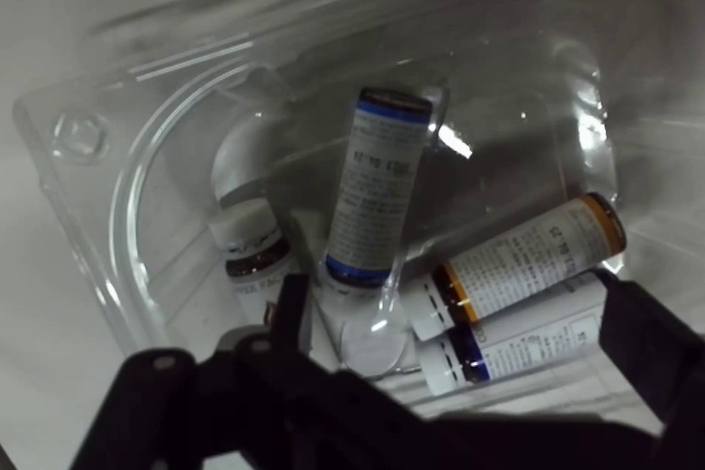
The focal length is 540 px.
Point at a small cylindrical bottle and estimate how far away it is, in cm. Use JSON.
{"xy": [550, 248], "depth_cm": 18.1}
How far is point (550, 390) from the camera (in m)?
0.226
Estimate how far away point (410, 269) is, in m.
0.205
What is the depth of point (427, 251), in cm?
20.5
